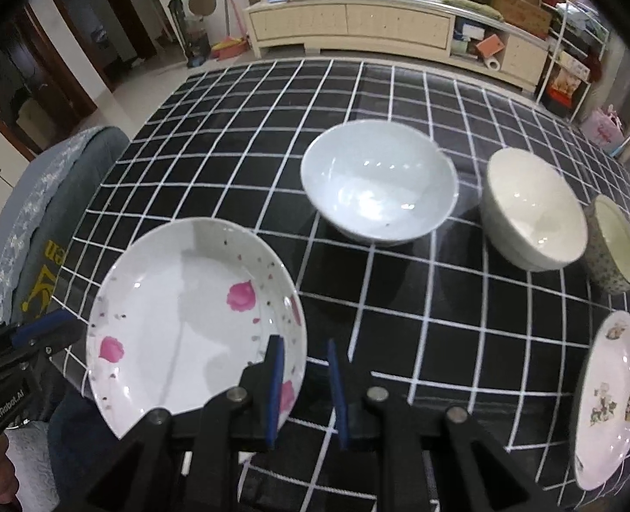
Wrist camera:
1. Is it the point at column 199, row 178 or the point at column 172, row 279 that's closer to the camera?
the point at column 172, row 279
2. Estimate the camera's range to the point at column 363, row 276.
approx. 210 millimetres
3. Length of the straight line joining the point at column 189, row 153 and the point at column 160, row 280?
approx. 188 millimetres
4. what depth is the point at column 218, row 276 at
approx. 208 millimetres
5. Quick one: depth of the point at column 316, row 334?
approx. 195 millimetres
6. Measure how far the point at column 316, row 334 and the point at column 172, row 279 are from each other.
approx. 136 millimetres
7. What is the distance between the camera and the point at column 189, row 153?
approx. 307 millimetres
